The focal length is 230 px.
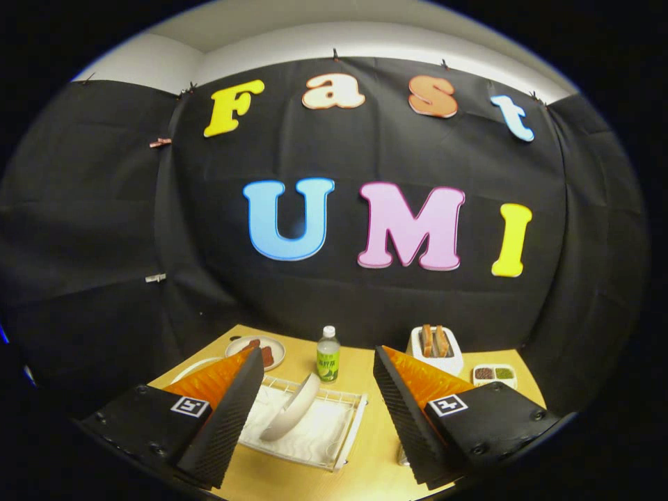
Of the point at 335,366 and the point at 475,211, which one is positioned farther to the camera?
the point at 475,211

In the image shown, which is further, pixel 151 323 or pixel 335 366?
pixel 151 323

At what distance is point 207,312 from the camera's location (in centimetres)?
88.8

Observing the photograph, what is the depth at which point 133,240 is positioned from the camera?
2.117 ft

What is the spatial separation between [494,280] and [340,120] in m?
0.854

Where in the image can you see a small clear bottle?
(328,355)

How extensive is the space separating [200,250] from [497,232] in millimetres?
1146

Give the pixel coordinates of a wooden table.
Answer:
(373, 452)

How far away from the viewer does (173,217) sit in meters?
0.786

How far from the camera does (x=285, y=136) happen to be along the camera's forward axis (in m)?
0.698

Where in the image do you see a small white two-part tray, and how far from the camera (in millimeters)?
(495, 374), 457 millimeters

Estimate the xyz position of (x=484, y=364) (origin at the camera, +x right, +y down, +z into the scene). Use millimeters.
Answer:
(498, 415, 525)

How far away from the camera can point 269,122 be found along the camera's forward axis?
0.694 meters

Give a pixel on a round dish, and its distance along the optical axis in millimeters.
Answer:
(241, 344), 659 millimeters

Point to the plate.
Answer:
[292,408]

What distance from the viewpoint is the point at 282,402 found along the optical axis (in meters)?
0.427

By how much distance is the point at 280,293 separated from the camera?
2.651ft

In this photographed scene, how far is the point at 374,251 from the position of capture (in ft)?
2.395

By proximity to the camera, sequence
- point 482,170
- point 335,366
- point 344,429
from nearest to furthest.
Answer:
point 344,429 → point 335,366 → point 482,170

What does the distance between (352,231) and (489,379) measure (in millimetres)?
708

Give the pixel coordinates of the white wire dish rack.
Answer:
[352, 417]

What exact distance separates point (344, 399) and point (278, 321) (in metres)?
0.469

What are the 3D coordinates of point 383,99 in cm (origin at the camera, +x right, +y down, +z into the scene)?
(18.2, -61.9, 62.3)
